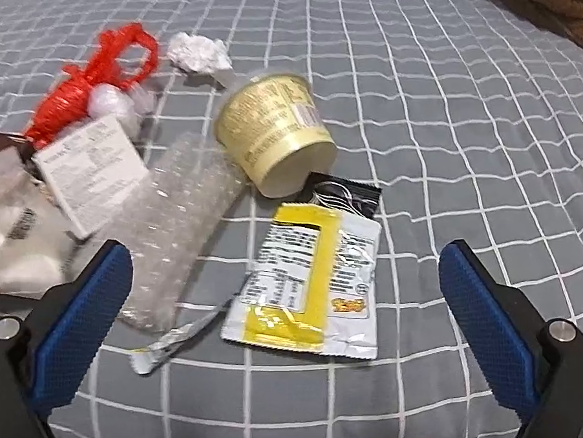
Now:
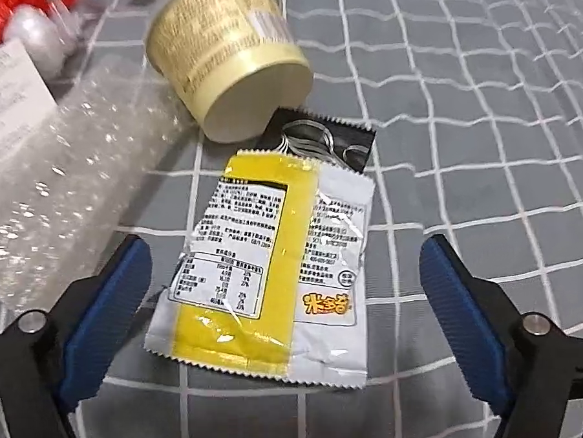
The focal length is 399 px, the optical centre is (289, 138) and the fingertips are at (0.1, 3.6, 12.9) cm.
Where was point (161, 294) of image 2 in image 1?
[234, 299]
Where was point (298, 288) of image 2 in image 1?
[329, 295]
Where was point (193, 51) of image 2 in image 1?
[254, 133]
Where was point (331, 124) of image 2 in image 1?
[349, 184]
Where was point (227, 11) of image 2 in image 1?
[277, 104]
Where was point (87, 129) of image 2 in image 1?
[179, 186]
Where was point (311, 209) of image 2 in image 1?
[337, 243]
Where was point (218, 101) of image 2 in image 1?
[271, 170]
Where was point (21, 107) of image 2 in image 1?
[118, 166]
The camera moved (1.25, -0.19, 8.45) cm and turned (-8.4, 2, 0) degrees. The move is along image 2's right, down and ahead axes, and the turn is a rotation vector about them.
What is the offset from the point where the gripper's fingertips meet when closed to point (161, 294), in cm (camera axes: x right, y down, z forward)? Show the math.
Same point in image 1: (234, 299)
Lens distortion: too large to triangulate
Estimated depth: about 15.4 cm
Right of the camera: about -5.4 cm
Down from the camera: about 6.6 cm
From the fingertips = (right, down, depth) - fingertips = (-5.4, 6.6, 15.4) - (0.1, 3.6, 12.9) = (-5.5, 3.0, 2.5) cm
If I closed now, would that point be between the fingertips? no
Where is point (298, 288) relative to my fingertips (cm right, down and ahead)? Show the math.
Same point in image 1: (329, 295)
Lens distortion: too large to triangulate
Estimated depth: about 15.7 cm
Right of the camera: about 0.4 cm
Down from the camera: about 6.2 cm
From the fingertips = (right, down, depth) - fingertips = (0.4, 6.2, 15.7) - (0.1, 3.6, 12.9) = (0.3, 2.6, 2.8) cm
If I closed now, would that point be between the fingertips? no
